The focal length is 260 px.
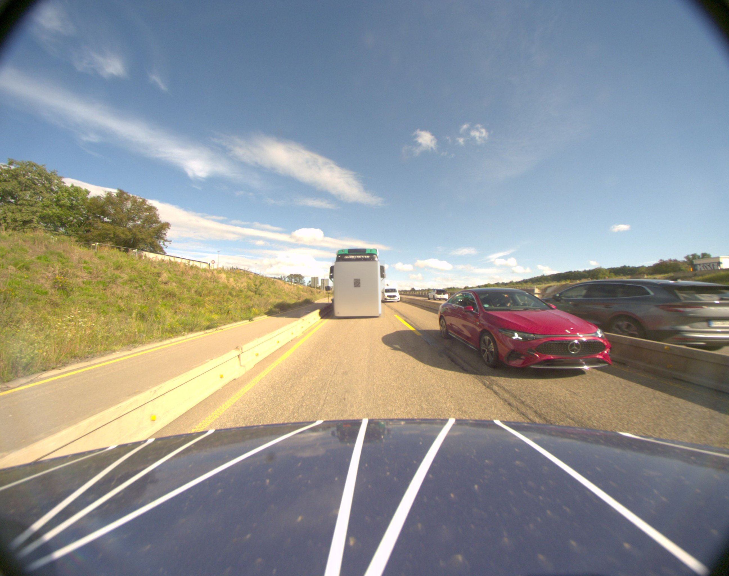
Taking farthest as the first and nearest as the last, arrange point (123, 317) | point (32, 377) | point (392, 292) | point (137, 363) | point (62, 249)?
point (392, 292) → point (62, 249) → point (123, 317) → point (137, 363) → point (32, 377)

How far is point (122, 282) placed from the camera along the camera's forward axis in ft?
43.3

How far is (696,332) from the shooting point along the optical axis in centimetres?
436

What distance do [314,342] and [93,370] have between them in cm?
511

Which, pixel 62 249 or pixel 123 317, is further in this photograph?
pixel 62 249

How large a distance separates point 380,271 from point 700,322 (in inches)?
433

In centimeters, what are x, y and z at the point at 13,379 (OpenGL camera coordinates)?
(-637, -161, -463)

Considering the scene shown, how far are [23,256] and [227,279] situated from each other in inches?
547

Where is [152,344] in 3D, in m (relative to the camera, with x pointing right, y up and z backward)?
(-6.74, -1.68, -8.08)

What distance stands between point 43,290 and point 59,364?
6627 mm

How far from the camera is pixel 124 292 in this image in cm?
1249

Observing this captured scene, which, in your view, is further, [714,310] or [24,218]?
[24,218]

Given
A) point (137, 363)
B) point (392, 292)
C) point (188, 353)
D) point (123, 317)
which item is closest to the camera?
point (137, 363)

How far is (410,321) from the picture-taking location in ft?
41.0

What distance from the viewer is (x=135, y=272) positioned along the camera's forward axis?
48.8 ft

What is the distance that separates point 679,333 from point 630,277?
8393 centimetres

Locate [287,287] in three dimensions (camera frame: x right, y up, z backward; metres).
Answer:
(-13.98, 0.55, -45.75)

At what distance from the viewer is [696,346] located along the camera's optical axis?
4463 mm

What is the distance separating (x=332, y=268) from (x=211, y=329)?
6.09m

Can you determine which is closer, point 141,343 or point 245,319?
point 141,343

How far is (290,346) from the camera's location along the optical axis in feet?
25.5

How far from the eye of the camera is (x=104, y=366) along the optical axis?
19.6 feet

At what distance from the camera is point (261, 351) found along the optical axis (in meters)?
5.84
